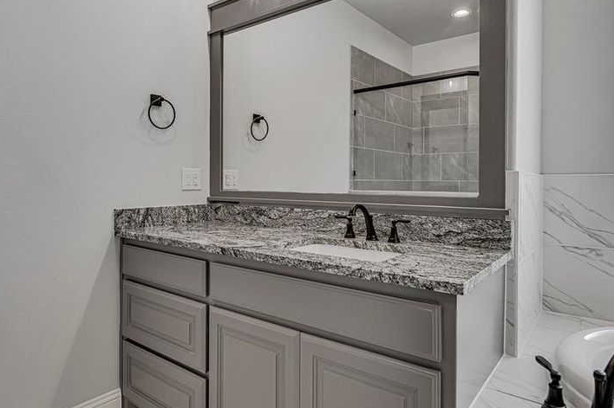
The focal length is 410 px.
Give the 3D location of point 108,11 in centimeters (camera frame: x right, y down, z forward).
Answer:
(-91, -89, 186)

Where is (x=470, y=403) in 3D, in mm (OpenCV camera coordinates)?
(437, 530, 1091)

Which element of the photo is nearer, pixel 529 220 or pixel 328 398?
pixel 328 398

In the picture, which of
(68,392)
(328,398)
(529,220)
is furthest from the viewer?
(68,392)

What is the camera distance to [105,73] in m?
1.86

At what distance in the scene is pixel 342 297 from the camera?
116cm

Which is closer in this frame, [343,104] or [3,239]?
[3,239]

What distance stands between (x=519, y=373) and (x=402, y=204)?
71 cm

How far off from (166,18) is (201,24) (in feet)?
0.75

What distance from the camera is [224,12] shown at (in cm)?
225

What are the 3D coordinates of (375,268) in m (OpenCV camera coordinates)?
(0.19, 0.17, 1.09)

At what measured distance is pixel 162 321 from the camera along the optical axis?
5.74 feet

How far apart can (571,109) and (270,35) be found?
1.50 m

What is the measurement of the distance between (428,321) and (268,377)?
2.01ft

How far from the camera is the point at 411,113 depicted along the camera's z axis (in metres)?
1.67

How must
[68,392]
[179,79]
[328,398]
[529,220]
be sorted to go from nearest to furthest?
[328,398], [529,220], [68,392], [179,79]

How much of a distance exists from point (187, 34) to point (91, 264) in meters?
1.28

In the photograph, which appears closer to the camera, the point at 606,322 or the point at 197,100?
the point at 606,322

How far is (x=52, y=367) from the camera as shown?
5.80 ft

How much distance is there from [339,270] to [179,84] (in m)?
1.53

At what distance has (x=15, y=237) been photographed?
163cm

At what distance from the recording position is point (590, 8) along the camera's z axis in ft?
5.29

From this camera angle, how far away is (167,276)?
1733 millimetres
